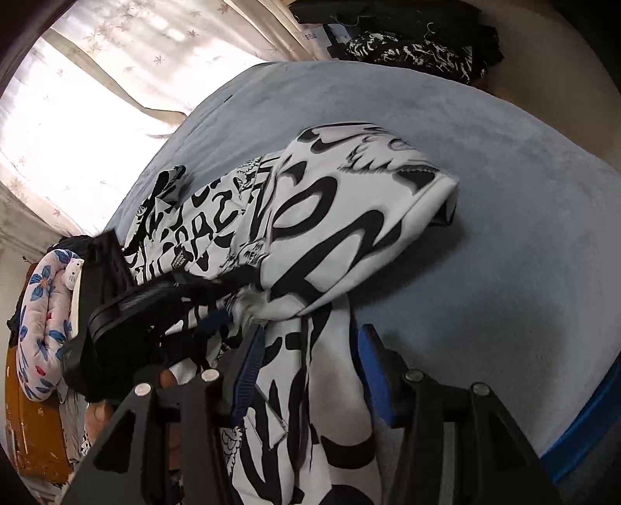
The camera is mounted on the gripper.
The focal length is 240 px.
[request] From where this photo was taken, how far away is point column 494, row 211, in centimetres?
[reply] 13.3cm
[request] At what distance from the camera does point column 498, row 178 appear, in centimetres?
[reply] 14.2cm
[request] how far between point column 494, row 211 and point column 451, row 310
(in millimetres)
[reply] 83mm
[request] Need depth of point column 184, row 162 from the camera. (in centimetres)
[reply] 57.0cm
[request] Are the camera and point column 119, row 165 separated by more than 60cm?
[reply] Yes
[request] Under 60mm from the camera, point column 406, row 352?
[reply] No
